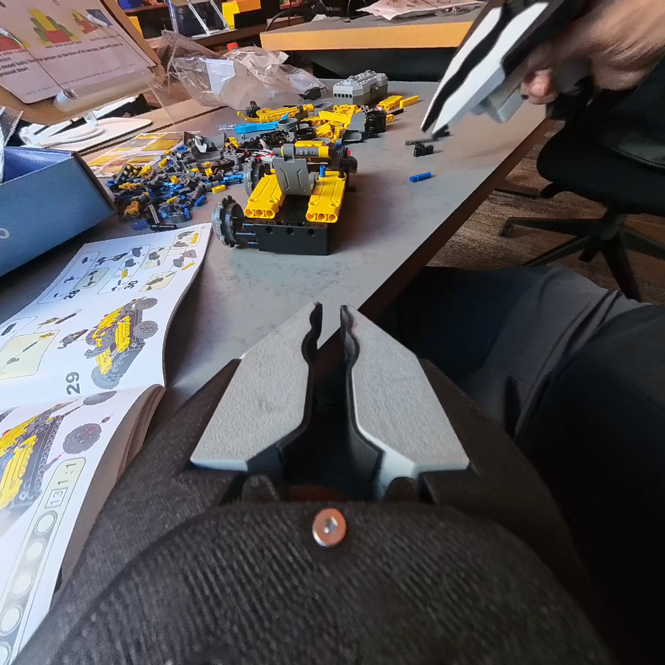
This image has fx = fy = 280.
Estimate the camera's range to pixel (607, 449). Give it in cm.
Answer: 14.7 cm
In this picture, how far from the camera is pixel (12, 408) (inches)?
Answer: 5.7 in
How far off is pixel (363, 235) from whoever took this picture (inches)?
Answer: 9.4 in
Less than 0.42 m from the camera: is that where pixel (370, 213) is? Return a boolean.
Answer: true
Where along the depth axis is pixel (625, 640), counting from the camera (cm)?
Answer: 11.1 cm
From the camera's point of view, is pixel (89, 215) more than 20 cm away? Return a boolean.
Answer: true
